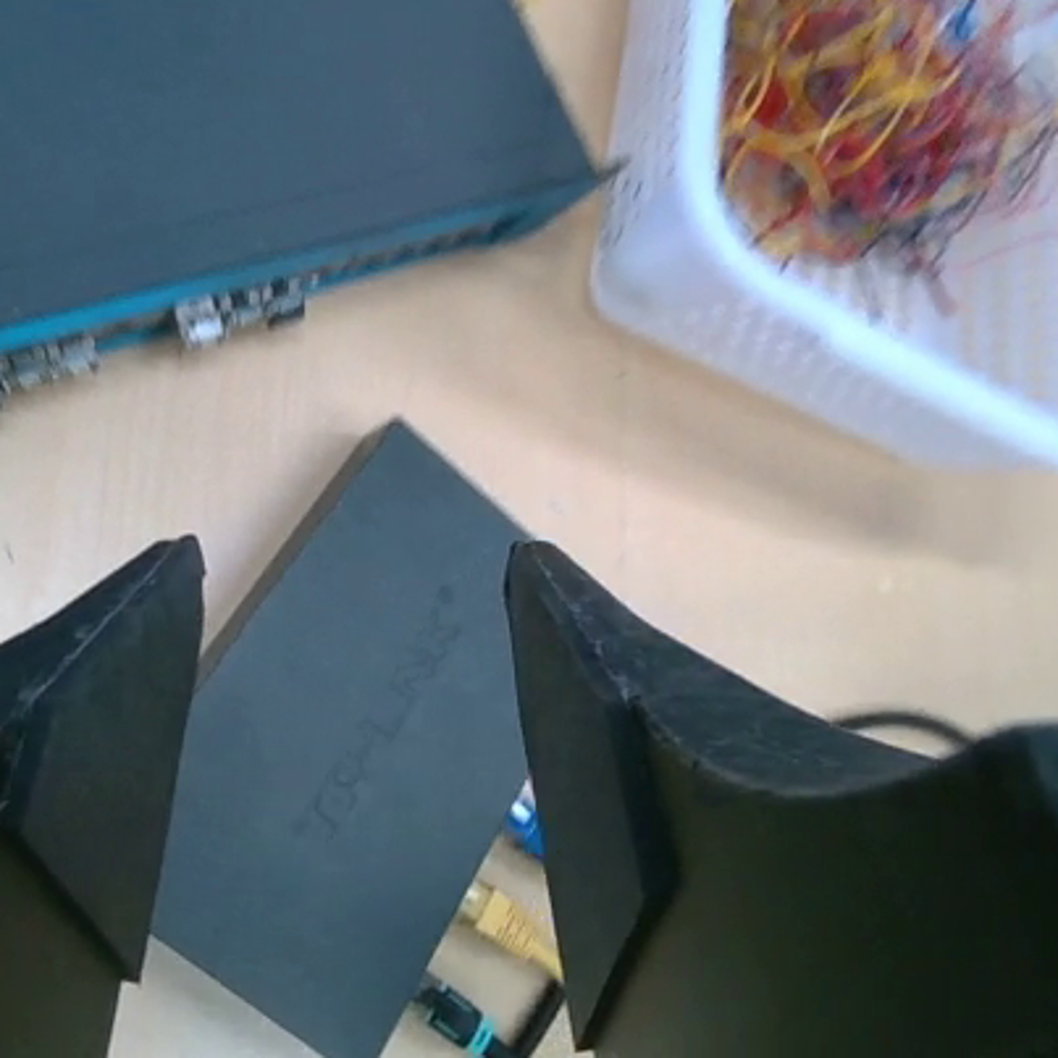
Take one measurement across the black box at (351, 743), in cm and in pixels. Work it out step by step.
Actual span ≈ 15.6 cm
Edges: (227, 985), (482, 491)
Span in pixels = sqrt((482 - 227)^2 + (985 - 491)^2) = 556 px
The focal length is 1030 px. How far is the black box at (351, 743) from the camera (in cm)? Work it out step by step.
Distance = focal length * actual span / span in pixels = 1030 * 15.6 / 556 = 28.9 cm
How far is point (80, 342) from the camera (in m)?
0.284
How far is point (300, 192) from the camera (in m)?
0.303
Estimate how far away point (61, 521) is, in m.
0.291
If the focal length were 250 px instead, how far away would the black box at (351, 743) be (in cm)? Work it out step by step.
Distance = focal length * actual span / span in pixels = 250 * 15.6 / 556 = 7.0 cm
